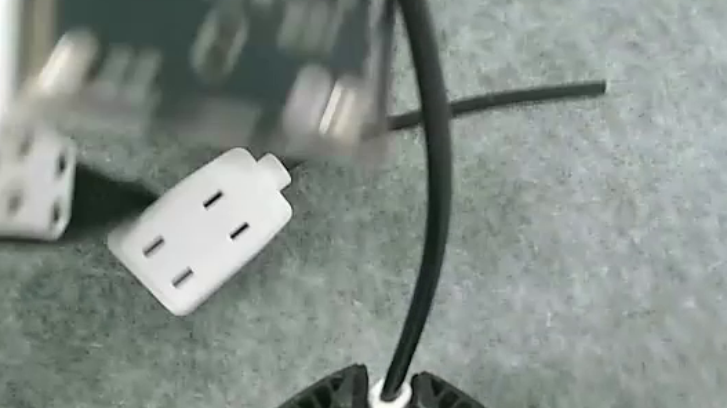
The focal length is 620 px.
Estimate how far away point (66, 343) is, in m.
0.195
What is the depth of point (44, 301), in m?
0.194
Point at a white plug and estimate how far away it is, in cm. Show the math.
Position in the image: (207, 226)
Edge pixels: (141, 281), (279, 161)
Size in pixels = sqrt((279 - 141)^2 + (281 - 161)^2) = 183 px
Physical size ≈ 5.5 cm
Distance = focal length * physical size / size in pixels = 620 * 5.5 / 183 = 18.6 cm
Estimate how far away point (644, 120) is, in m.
0.249
